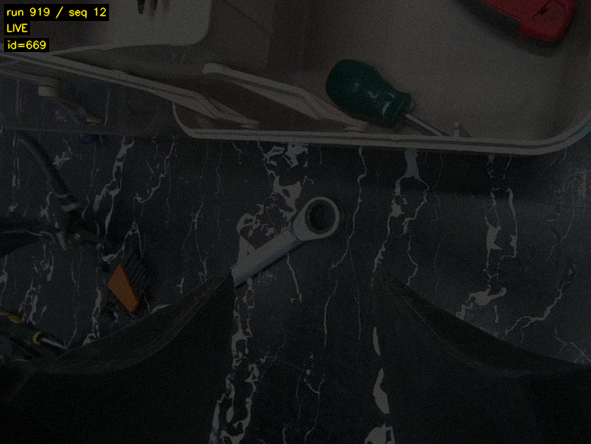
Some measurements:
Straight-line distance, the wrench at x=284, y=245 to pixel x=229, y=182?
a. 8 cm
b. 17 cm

a

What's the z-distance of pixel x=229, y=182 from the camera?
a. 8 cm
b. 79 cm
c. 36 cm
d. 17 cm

c

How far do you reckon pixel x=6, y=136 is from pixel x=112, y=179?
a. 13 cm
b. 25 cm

b

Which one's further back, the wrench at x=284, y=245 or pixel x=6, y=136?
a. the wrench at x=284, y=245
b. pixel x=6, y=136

b

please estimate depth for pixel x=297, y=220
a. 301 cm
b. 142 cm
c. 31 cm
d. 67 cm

c

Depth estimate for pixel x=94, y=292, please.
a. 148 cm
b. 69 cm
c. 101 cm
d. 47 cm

d

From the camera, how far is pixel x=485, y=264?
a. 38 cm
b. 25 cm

b

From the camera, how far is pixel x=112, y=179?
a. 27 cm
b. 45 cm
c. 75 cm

b

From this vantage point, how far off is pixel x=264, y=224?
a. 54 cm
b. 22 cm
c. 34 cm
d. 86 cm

c

